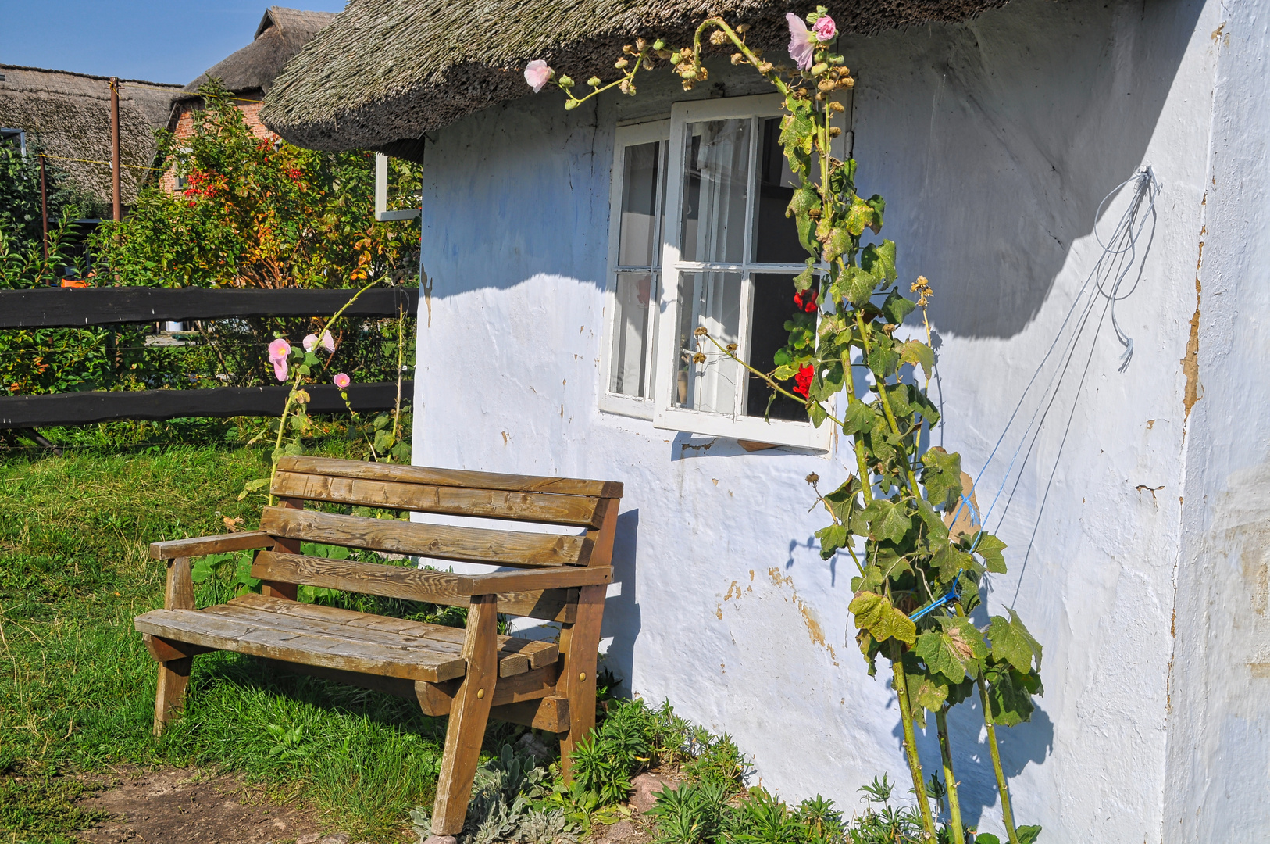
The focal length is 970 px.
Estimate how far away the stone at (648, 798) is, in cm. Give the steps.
Opposite edges: (632, 788), (676, 788)
Physical size ≈ 13.6 cm
Size in pixels = 676 − 632 = 44 px
Depth = focal length × physical size ÷ size in pixels = 970 × 13.6 ÷ 44 = 299.8 cm
